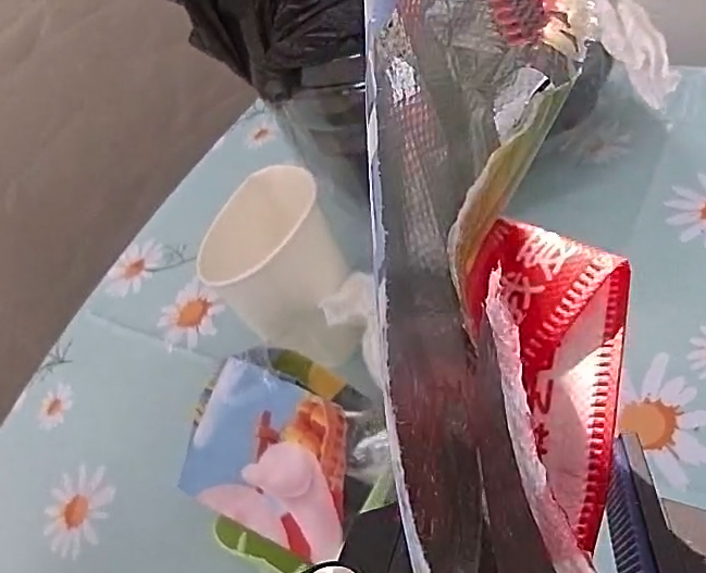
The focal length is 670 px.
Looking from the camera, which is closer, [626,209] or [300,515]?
[300,515]

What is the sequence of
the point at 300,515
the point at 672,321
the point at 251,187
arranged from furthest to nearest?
the point at 251,187, the point at 672,321, the point at 300,515

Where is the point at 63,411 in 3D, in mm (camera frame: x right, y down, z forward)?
(-213, 86, 447)

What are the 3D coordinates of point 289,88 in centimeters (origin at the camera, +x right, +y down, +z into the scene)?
(-3.5, -10.0, 33.4)

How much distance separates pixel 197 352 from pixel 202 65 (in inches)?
20.97

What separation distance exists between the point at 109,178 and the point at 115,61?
0.137 metres

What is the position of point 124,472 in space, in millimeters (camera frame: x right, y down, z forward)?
(-143, 109, 381)

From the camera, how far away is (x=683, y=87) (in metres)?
0.399

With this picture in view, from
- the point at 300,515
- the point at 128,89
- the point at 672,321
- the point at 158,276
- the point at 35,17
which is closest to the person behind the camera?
the point at 300,515

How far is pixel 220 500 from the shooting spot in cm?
27.6

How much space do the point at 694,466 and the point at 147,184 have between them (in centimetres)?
71.5

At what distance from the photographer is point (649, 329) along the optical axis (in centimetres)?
29.2

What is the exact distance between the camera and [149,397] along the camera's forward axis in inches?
16.34

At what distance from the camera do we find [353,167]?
0.369 metres

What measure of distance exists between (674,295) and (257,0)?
248 millimetres

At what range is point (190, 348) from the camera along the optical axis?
1.403 feet

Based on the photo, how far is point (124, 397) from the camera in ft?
1.399

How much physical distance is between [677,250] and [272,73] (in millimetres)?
228

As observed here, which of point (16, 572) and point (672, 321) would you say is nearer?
point (672, 321)

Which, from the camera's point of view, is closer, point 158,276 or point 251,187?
point 251,187

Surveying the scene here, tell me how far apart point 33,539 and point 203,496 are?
0.633ft

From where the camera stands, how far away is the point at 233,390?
284 mm

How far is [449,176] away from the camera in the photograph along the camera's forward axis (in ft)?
0.276
